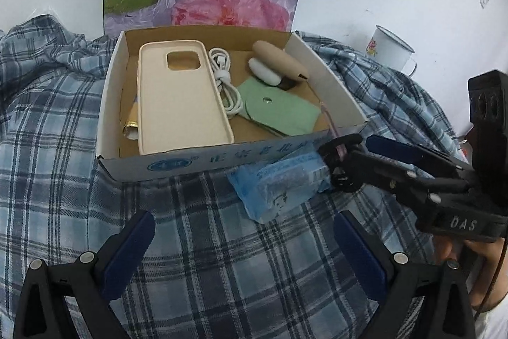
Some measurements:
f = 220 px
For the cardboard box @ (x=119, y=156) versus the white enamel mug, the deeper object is the white enamel mug.
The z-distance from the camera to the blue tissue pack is 13.5 cm.
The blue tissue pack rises 3.2 cm from the bed.
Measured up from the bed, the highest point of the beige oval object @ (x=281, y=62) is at 4.3 cm.
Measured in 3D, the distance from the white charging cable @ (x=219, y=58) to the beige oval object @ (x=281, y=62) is 7.6 cm.
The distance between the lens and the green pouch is 21.5 cm.
